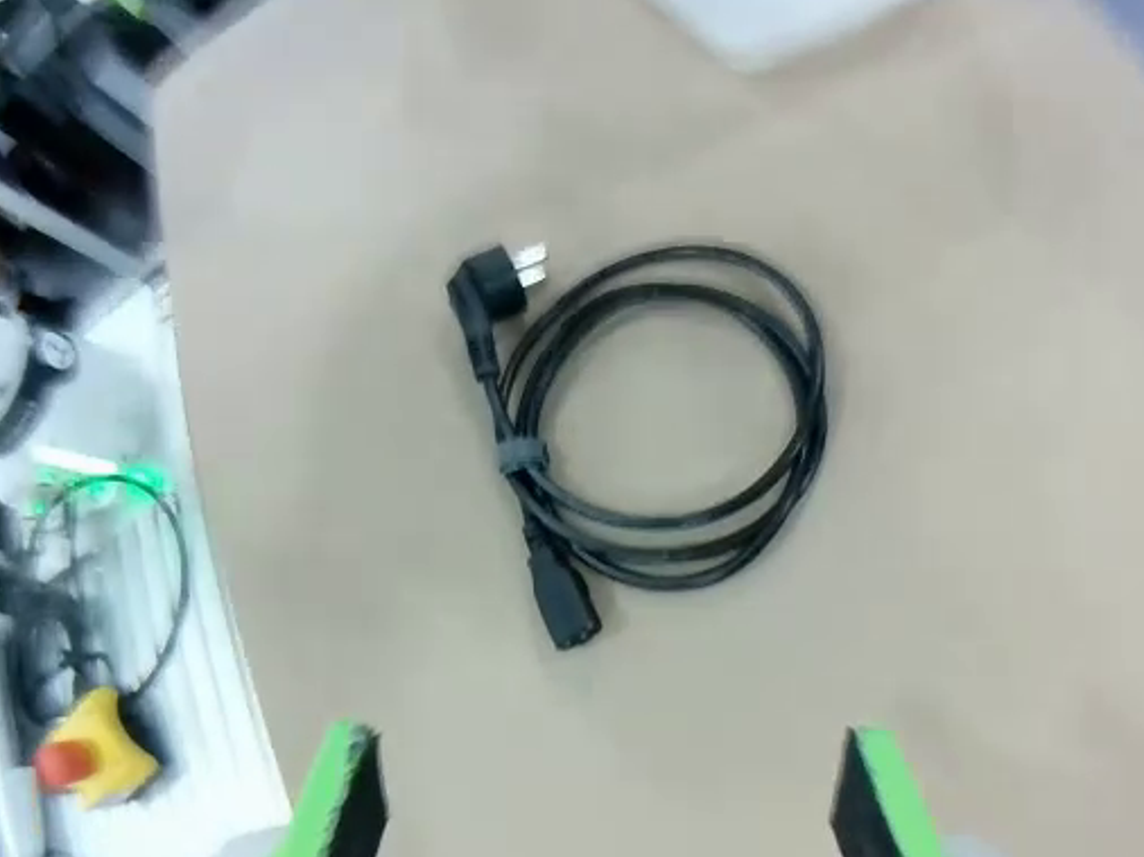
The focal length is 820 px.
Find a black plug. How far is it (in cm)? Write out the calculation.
Position in the image: (491, 286)
Opposite edges: (449, 283), (516, 315)
Span in pixels = sqrt((516 - 449)^2 + (315 - 283)^2) = 74 px
Actual span ≈ 3.7 cm
Depth = focal length * actual span / span in pixels = 820 * 3.7 / 74 = 41.0 cm
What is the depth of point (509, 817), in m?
0.36
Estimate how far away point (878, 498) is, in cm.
33.6
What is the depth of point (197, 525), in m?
0.64
